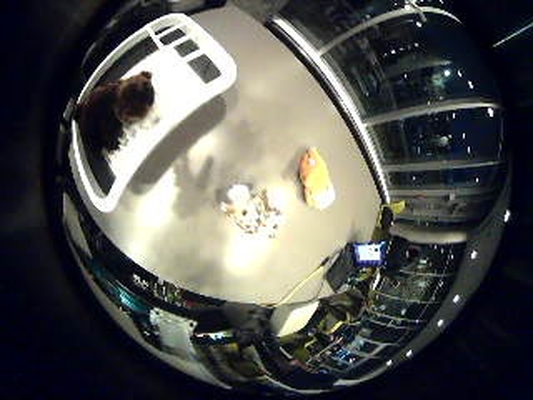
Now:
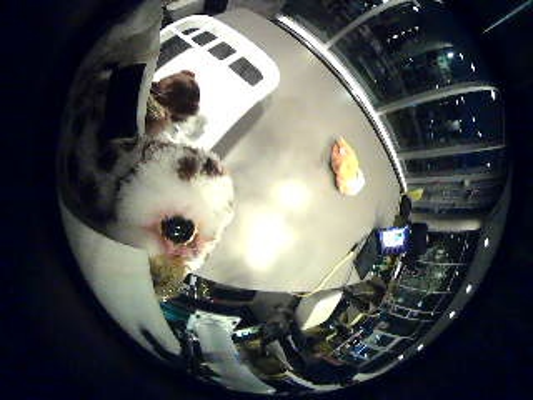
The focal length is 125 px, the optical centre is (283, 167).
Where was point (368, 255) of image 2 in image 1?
[342, 269]
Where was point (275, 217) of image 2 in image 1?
[231, 227]
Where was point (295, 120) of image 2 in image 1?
[263, 126]
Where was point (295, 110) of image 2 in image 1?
[264, 115]
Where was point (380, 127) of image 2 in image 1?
[365, 138]
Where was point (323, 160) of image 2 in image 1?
[291, 171]
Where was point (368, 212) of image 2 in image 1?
[341, 226]
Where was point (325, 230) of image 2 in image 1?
[290, 244]
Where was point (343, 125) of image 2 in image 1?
[320, 135]
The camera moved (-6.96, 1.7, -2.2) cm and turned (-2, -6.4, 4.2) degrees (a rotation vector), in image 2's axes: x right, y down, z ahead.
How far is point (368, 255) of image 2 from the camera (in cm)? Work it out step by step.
Match in image 1: (342, 269)
Lens distortion: too large to triangulate
Depth by eye ≈ 59.8 cm
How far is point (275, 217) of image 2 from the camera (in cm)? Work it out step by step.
Match in image 1: (231, 227)
Lens distortion: too large to triangulate
Depth by eye ≈ 34.0 cm
